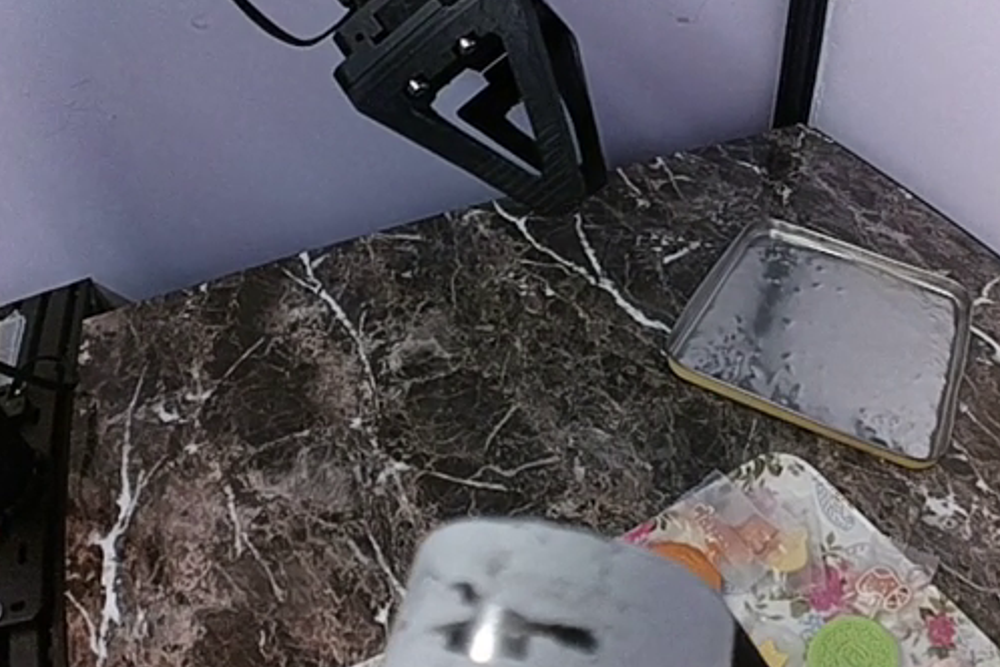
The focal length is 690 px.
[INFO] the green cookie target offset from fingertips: right: 12.6 cm; down: 18.1 cm; forward: 9.8 cm
